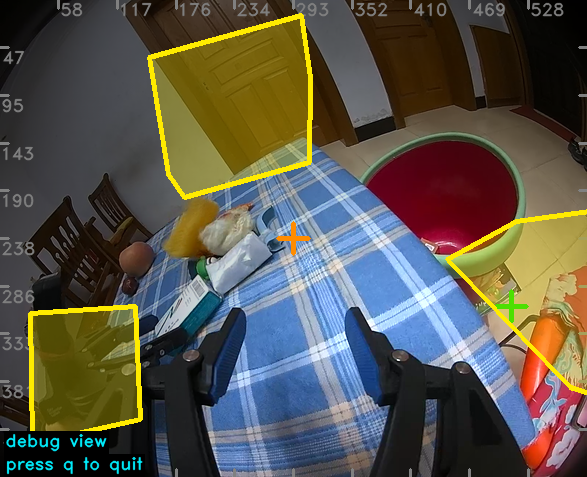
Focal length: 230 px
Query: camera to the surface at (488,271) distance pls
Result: ~0.167 m
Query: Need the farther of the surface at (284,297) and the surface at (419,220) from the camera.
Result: the surface at (419,220)
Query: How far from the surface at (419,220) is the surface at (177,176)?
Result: ~1.765 m
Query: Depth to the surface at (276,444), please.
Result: ~0.116 m
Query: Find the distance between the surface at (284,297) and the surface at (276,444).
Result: ~0.125 m
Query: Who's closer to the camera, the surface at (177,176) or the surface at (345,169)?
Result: the surface at (345,169)
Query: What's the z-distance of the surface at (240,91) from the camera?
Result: ~1.366 m
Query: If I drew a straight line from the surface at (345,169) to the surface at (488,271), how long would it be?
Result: ~0.220 m
